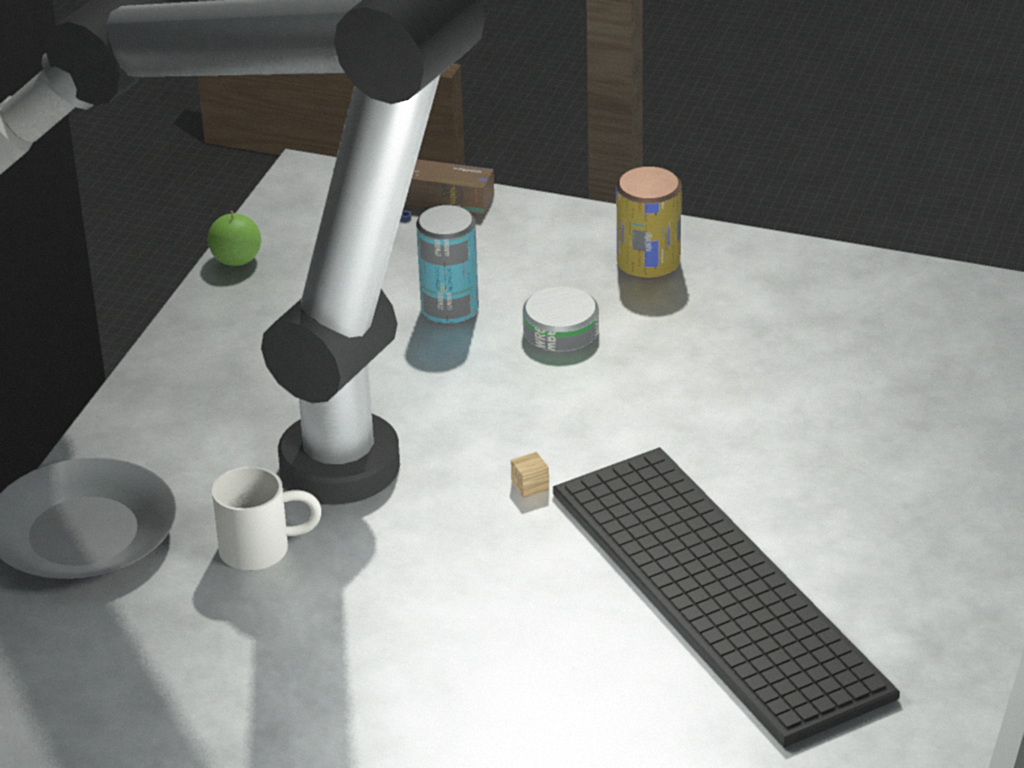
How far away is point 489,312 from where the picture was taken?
313.8cm

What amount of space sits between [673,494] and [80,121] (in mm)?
2754

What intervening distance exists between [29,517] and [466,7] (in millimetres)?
739

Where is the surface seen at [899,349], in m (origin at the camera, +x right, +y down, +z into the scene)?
(0.427, -0.038, 3.060)

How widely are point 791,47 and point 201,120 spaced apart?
117.2cm

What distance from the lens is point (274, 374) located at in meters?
2.809

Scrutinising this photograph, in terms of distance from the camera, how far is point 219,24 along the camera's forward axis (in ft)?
8.904

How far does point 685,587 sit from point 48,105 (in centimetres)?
85.8

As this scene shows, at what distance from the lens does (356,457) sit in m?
2.868

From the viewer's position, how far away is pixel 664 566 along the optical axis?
2749mm

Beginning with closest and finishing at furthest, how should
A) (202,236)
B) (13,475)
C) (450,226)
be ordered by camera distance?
(450,226) < (13,475) < (202,236)

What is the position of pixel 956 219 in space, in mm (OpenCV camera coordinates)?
(798, -295, 4980)

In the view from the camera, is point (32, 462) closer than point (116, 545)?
No

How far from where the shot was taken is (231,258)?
10.494 ft

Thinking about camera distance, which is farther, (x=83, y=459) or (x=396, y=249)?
(x=396, y=249)

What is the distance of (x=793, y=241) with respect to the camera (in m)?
3.238

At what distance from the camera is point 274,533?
9.100ft
